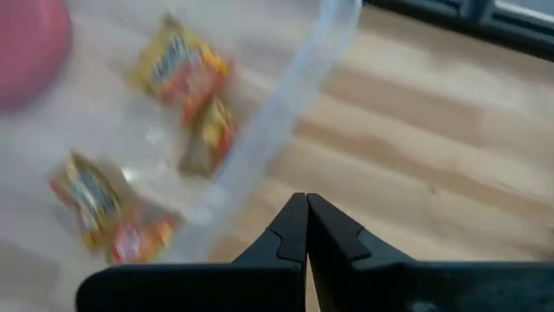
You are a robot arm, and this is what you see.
Operator: Camera-to-spot at pixel x=509, y=29 range?
Robot: roughly 246 mm
Operator: Camera-to-spot at pixel x=383, y=48 range?
Robot: roughly 257 mm
Operator: Camera-to-spot at pixel x=143, y=222 range?
Robot: roughly 243 mm
Operator: Camera-to-spot at pixel x=67, y=29 range?
Robot: roughly 268 mm
Operator: Camera-to-spot at pixel x=22, y=16 range?
Robot: roughly 244 mm
